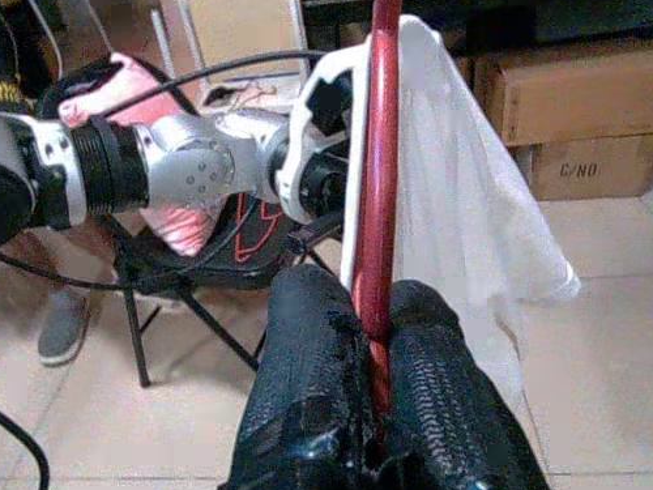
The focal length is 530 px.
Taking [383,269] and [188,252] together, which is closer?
[383,269]

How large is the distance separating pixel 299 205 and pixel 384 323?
286 mm

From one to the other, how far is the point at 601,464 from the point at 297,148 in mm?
904

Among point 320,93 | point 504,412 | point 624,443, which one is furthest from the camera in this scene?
point 624,443

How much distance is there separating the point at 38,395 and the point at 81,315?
243 mm

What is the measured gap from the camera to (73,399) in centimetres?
120.4

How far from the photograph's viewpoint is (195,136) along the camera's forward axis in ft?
1.195

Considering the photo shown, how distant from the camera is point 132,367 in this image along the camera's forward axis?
1.263 meters

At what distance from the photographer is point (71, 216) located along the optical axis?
342 mm

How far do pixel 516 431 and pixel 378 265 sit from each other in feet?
0.097

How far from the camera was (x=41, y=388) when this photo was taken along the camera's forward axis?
48.92 inches

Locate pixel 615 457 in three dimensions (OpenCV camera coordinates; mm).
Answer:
(518, 381, 947)

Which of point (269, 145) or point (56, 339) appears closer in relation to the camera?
point (269, 145)

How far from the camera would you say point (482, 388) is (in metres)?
0.066

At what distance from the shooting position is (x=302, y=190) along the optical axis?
355 millimetres

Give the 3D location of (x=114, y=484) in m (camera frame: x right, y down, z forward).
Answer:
(-0.415, 0.467, 1.023)

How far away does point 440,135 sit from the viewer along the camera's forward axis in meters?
0.240

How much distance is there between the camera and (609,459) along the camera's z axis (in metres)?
0.947

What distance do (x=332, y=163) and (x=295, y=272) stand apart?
265 millimetres

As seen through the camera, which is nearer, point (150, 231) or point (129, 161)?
point (129, 161)

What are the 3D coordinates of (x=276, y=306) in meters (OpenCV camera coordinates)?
(-0.008, 0.009, 0.082)

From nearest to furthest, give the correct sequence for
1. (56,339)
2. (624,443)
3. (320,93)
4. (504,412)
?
1. (504,412)
2. (320,93)
3. (624,443)
4. (56,339)

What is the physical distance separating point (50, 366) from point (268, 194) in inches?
45.15
